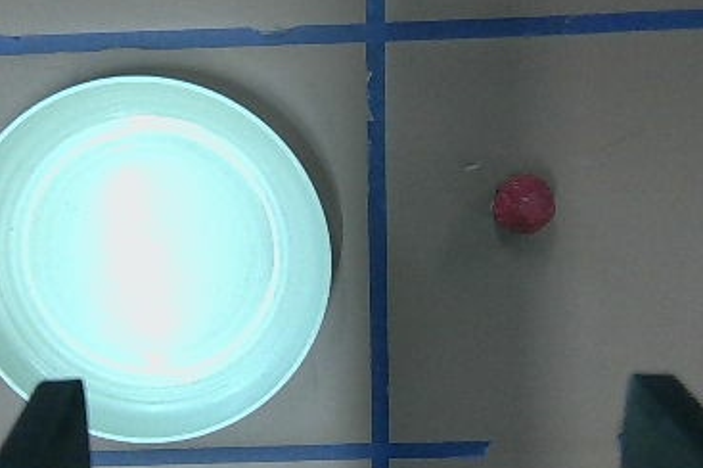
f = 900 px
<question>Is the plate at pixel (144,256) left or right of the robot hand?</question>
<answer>left</answer>
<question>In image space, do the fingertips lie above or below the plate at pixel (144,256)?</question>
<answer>below</answer>
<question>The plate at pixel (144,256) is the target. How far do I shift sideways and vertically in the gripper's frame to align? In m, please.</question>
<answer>0.097 left, 0.066 down</answer>
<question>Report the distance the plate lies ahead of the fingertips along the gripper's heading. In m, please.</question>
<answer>0.316</answer>
